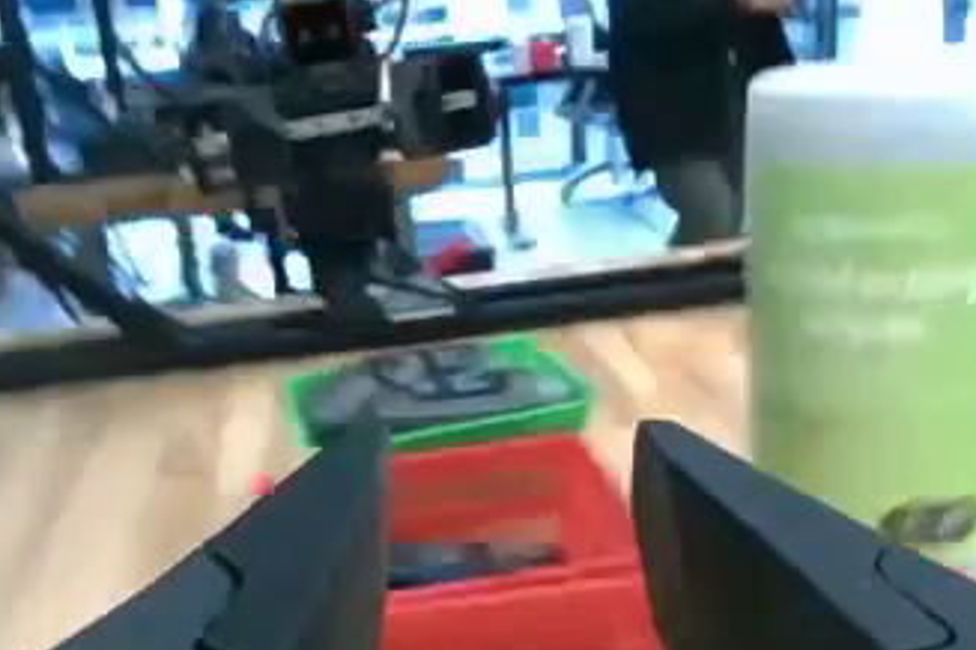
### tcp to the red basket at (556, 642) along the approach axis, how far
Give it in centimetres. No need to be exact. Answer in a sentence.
The approach-axis offset between the TCP and the red basket at (556, 642) is 18 cm.

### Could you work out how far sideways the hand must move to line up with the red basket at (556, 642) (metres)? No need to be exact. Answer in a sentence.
The horizontal offset in the image from the tool tip to the red basket at (556, 642) is 0.03 m to the right.

